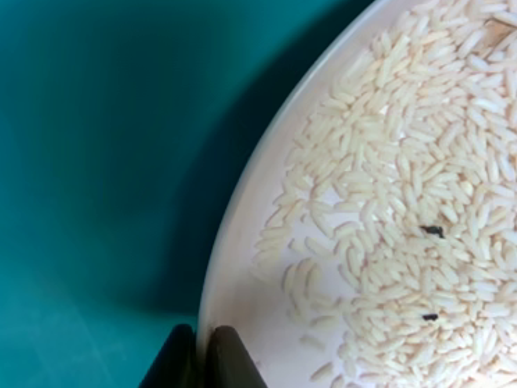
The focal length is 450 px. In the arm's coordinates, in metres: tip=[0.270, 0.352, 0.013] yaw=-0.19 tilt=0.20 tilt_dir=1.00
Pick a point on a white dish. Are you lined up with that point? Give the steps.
White dish: pixel (243, 303)
Going straight down, the gripper lands at: (198, 327)
Offset right in the picture ≈ 0.010 m
Offset up in the picture ≈ 0.007 m
Picture right, in the arm's axes = (cos(yaw), sin(yaw)) = (cos(-0.19), sin(-0.19)) = (0.982, -0.189)
Picture up, in the arm's axes = (-sin(yaw), cos(yaw)) = (0.189, 0.982)
Move = offset right · picture right + offset up · picture up = 0.010 · (0.982, -0.189) + 0.007 · (0.189, 0.982) = (0.011, 0.005) m
New position = tip + move = (0.270, 0.352) + (0.011, 0.005) = (0.281, 0.357) m
Length of the move = √(0.011² + 0.005²) = 0.012 m
Lined up (within 0.02 m)? 0.012 < 0.02, so yes
